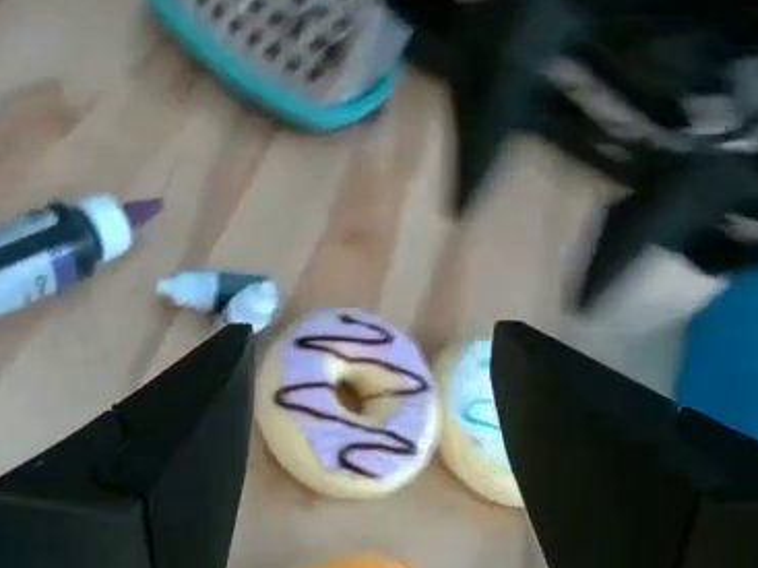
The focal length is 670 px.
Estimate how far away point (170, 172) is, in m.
0.343
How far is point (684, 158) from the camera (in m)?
0.235
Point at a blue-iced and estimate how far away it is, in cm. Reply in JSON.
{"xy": [474, 420], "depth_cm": 29.3}
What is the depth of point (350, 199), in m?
0.383
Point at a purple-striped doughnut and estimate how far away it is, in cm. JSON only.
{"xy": [350, 401], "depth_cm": 28.6}
